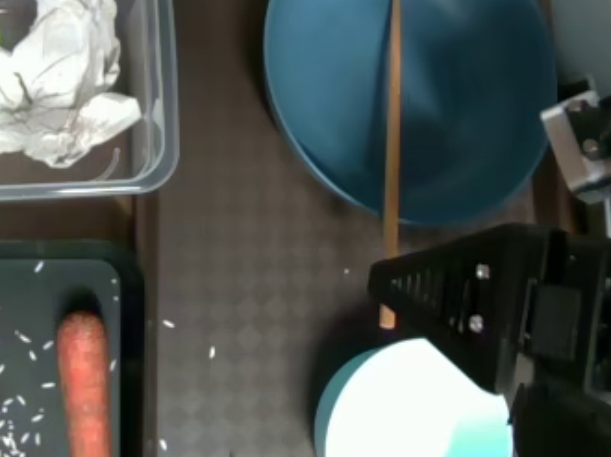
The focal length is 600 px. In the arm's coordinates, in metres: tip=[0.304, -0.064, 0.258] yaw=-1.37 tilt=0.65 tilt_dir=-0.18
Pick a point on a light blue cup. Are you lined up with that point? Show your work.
Light blue cup: pixel (411, 428)
Going straight down, the gripper lands at: (104, 321)
Error right in the picture ≈ 0.200 m
Error up in the picture ≈ -0.071 m
Picture right, in the arm's axes = (cos(yaw), sin(yaw)) = (cos(-1.37), sin(-1.37)) = (0.199, -0.980)
Picture up, in the arm's axes = (-sin(yaw), cos(yaw)) = (0.980, 0.199)
Move = error right × picture right + error up × picture up = 0.200 × (0.199, -0.980) + (-0.071) × (0.980, 0.199) = (-0.030, -0.210) m
Goal = tip + move = (0.304, -0.064) + (-0.030, -0.210) = (0.274, -0.274) m
Distance to move = √((-0.030)² + (-0.210)²) = 0.212 m
Lined up (within 0.02 m)? 0.212 ≥ 0.02, so no
